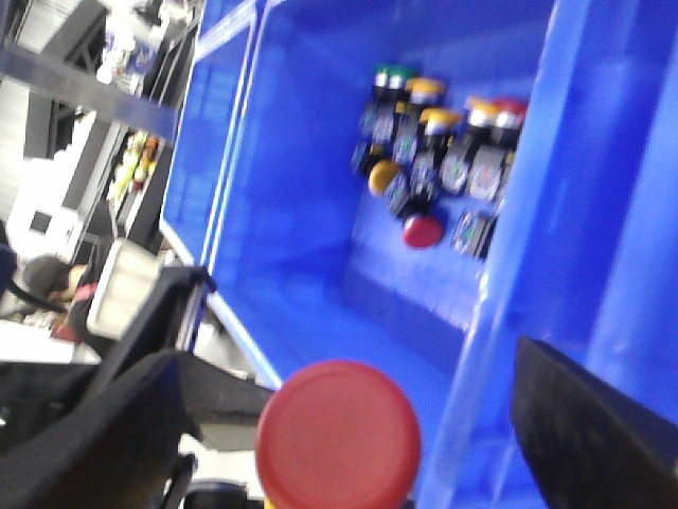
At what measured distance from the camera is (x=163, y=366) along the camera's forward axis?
0.346 ft

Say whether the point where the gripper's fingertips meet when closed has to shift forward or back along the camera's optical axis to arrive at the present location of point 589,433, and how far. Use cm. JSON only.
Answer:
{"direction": "back", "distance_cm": 3.1}

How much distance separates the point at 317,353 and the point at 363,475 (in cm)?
31.1

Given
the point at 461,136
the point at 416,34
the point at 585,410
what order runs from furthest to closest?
the point at 416,34 > the point at 461,136 > the point at 585,410

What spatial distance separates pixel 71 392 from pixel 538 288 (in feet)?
0.528

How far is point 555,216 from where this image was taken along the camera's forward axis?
18.9 cm

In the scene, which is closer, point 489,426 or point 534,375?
point 534,375

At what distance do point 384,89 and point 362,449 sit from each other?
0.455 metres

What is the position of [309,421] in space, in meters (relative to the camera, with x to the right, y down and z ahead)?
(-0.007, 0.036, 0.105)

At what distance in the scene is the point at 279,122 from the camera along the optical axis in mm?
536

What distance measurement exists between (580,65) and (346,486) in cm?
15.1

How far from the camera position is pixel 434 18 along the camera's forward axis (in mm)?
449

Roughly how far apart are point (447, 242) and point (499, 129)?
4.50 inches

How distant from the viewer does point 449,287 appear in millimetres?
434

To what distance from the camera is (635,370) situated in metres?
0.142

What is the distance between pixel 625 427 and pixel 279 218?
487 millimetres

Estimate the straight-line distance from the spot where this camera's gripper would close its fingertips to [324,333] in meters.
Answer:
0.350

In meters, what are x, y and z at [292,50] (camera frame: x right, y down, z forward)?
(-0.052, -0.197, 0.532)

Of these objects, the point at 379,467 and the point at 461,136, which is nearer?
the point at 379,467

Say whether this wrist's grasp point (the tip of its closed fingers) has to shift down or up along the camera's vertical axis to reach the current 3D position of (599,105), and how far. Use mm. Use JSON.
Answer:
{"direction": "up", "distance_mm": 79}

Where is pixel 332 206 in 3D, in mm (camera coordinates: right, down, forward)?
(-12, -41, 573)

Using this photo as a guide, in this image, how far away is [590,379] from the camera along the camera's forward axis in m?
0.095

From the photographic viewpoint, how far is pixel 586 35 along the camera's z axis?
0.173 m

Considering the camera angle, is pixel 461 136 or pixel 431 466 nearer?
pixel 431 466

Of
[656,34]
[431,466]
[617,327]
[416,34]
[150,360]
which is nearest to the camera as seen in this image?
[150,360]

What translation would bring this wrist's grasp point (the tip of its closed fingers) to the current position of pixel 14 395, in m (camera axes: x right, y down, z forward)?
(-0.096, 0.012, 0.034)

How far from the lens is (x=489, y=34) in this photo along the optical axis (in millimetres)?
424
